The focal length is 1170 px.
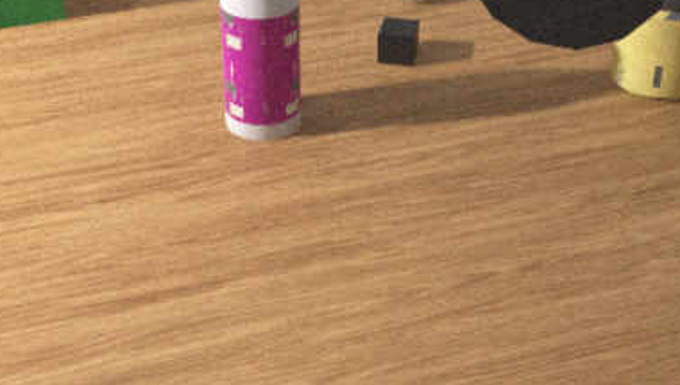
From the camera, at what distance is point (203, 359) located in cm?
78.1

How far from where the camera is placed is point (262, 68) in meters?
0.96

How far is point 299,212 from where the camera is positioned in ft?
3.01

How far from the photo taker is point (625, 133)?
1.02 metres
